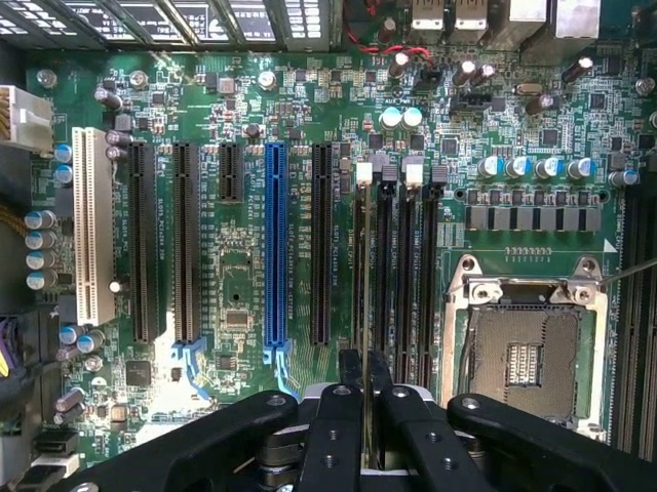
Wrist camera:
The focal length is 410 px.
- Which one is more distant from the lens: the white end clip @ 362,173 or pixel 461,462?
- the white end clip @ 362,173
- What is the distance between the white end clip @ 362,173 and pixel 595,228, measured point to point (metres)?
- roughly 0.107 m
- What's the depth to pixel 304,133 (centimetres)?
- roughly 18.2 cm
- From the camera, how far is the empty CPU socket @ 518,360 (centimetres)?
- roughly 18.7 cm
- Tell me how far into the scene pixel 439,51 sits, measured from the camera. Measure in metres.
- roughly 0.178 m
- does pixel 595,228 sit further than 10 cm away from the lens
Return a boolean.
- true
